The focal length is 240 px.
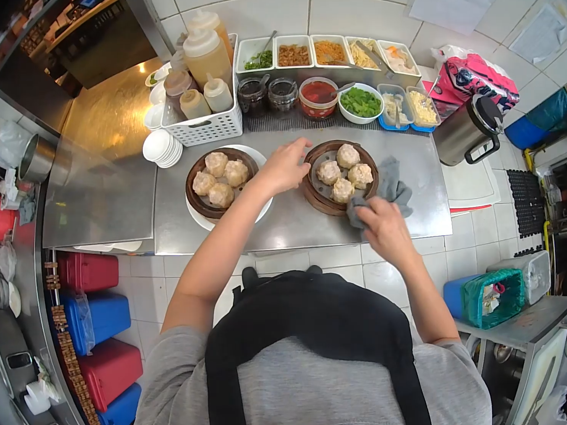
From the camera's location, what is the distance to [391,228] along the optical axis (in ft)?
1.121

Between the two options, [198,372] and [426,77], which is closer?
[198,372]

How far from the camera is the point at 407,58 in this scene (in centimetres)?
46.4

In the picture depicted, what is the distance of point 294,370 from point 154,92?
629mm

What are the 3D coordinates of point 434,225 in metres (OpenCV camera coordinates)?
(0.331, 0.023, 0.442)

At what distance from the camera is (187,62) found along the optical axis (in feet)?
1.162

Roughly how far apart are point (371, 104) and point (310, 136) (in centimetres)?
16.3

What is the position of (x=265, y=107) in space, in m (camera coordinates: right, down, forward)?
(-0.043, -0.241, 0.501)

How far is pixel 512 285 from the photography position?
0.816 m

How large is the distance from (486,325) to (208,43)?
4.891 ft

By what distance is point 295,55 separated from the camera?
503 millimetres

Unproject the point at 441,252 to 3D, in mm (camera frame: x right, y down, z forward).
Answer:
(992, 242, 1220)

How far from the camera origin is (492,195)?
0.571 m

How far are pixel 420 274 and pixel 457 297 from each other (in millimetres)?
1054

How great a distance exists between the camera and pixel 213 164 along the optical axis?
1.407 ft

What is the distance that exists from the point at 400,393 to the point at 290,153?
34.2 centimetres

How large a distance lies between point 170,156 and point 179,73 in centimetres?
18.3

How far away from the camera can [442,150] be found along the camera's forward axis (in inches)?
22.24

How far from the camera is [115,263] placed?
1.253m
